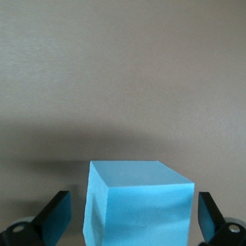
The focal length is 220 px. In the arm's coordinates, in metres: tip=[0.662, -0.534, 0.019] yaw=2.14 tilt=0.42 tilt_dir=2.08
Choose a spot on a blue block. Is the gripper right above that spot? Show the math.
Blue block: pixel (138, 204)
Spot straight below the gripper: (135, 196)
Offset right in the image ~ -0.010 m
Offset up in the image ~ 0.012 m (measured in the arm's xy plane; from this camera angle, the point appears below the landing spot)
Image right, in the arm's axes = (cos(yaw), sin(yaw)) = (cos(2.14), sin(2.14)) = (-0.539, 0.842)
Image up, in the arm's axes = (-sin(yaw), cos(yaw)) = (-0.842, -0.539)
Move = offset right * image right + offset up * image up = -0.010 * (-0.539, 0.842) + 0.012 * (-0.842, -0.539) = (-0.005, -0.015) m
Goal = tip + move = (0.662, -0.534) + (-0.005, -0.015) = (0.657, -0.549) m
Distance to move = sqrt((-0.005)**2 + (-0.015)**2) = 0.016 m
Lined up (within 0.02 m)? 0.016 < 0.02, so yes
